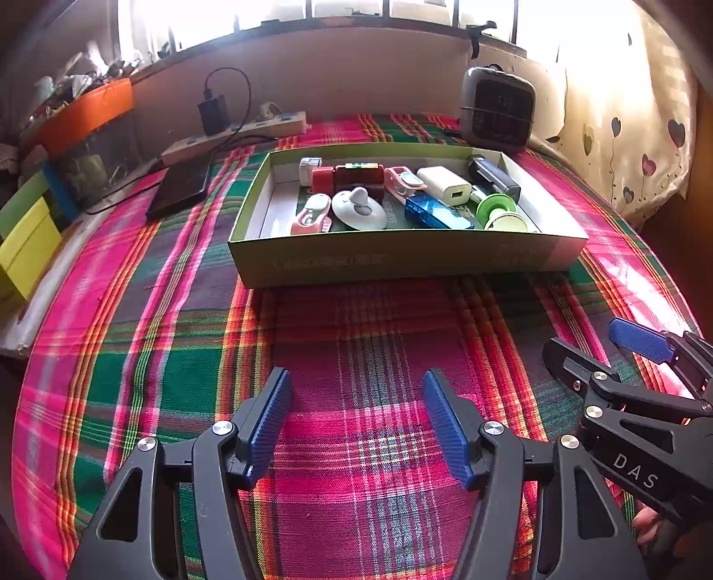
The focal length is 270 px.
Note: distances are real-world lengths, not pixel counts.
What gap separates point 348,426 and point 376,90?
0.550 meters

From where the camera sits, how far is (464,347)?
0.134 metres

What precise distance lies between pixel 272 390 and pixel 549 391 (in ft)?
0.450

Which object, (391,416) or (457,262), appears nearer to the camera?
(391,416)

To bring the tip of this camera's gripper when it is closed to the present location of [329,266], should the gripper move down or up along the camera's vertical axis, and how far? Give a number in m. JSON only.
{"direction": "up", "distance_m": 0.055}

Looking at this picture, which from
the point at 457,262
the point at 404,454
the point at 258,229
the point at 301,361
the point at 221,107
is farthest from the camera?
the point at 221,107

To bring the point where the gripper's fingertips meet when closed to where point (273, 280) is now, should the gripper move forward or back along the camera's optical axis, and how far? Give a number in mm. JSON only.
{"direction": "forward", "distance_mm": 21}

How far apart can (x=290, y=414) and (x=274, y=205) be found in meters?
0.171

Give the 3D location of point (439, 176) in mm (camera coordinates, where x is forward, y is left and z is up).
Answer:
(208, -71, 107)

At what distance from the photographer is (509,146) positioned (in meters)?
0.320

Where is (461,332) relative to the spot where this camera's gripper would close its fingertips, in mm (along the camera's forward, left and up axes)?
(9, -57, 19)

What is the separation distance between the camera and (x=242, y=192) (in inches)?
9.36

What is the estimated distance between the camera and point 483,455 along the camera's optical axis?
0.066m

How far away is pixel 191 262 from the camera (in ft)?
0.591

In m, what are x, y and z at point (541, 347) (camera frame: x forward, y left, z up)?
(0.132, -0.107, -0.025)

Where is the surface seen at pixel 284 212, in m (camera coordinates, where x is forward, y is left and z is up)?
(0.208, 0.057, 0.073)

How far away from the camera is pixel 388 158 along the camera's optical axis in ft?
0.772

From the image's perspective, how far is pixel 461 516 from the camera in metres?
0.082

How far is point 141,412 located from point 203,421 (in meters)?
0.044

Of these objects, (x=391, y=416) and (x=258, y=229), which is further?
(x=258, y=229)

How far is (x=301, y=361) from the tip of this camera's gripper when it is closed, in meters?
0.027

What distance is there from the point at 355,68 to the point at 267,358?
524 mm

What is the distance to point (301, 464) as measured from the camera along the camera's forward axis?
0.100 meters

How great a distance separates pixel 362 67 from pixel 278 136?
0.222m

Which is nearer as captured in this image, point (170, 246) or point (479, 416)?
point (479, 416)

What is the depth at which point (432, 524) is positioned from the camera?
3.21 inches

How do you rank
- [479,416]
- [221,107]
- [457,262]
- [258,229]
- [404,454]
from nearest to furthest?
[479,416] < [404,454] < [457,262] < [258,229] < [221,107]
